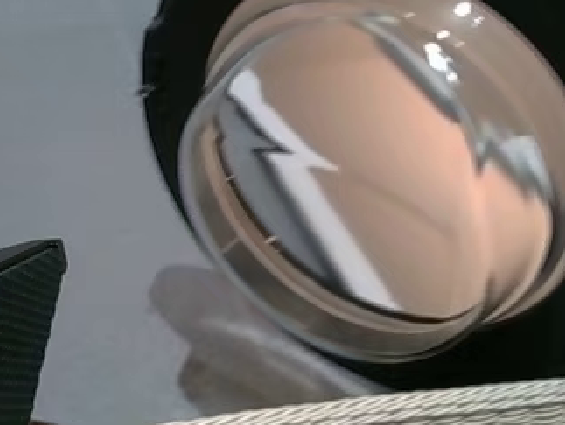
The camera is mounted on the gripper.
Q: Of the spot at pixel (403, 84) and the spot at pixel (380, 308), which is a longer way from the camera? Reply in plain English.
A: Measured from the camera, the farther of the spot at pixel (403, 84) and the spot at pixel (380, 308) is the spot at pixel (380, 308).
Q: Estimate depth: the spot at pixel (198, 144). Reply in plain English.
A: The depth of the spot at pixel (198, 144) is 448 mm.
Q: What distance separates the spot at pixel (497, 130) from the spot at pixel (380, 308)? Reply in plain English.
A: The 3D distance between the spot at pixel (497, 130) and the spot at pixel (380, 308) comes to 142 mm.
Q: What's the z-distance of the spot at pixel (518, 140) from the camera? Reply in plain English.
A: In camera coordinates, the spot at pixel (518, 140) has a depth of 384 mm.
